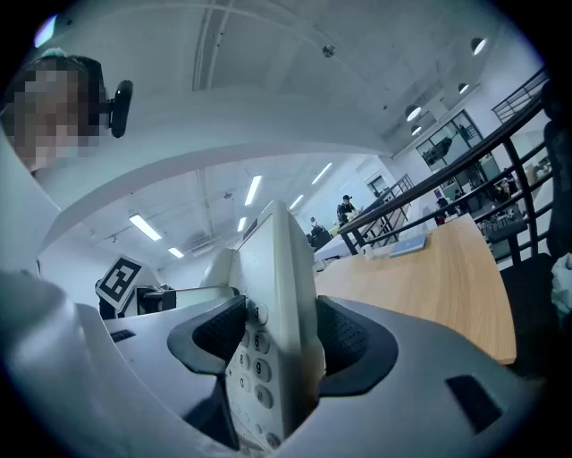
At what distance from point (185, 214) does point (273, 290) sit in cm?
437.3

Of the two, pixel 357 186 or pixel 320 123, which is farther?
pixel 357 186

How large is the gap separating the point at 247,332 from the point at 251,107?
192.5cm

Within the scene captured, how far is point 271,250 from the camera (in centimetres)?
10.4

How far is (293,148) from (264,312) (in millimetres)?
1873

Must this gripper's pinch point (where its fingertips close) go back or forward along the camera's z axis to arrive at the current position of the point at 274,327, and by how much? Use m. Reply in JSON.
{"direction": "back", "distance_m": 0.029}

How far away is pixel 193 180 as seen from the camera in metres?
2.571

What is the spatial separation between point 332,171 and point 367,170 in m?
1.376

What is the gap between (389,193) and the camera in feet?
7.904

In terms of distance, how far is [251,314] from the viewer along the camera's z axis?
101 millimetres

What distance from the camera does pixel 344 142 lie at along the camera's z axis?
2.152 metres

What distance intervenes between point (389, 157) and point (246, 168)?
18.585ft

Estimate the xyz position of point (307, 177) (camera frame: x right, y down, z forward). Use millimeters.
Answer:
(916, -2074, 5169)

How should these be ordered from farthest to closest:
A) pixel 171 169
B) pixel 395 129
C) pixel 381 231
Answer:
1. pixel 395 129
2. pixel 381 231
3. pixel 171 169

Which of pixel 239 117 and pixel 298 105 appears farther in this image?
pixel 298 105

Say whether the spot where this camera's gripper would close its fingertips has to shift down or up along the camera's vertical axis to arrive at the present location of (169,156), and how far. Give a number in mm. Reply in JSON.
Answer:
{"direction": "up", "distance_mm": 631}

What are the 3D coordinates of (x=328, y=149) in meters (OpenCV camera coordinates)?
(0.736, -1.349, 2.043)

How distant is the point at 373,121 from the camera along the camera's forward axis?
2921mm

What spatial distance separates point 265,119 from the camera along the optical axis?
131.3cm

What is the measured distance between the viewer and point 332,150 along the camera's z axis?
213.8 centimetres

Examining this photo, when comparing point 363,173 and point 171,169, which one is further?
point 363,173

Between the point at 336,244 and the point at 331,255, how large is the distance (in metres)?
0.225

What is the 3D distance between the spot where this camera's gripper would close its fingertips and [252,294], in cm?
2.1

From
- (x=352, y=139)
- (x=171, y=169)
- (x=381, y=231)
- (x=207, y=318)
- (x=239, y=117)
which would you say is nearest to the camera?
(x=207, y=318)

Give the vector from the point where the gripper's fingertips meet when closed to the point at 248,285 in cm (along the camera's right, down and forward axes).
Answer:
(-2.5, -0.3, 0.7)

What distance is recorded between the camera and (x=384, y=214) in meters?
0.932

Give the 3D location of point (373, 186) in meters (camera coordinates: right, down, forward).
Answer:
(3.278, -1.596, 4.392)
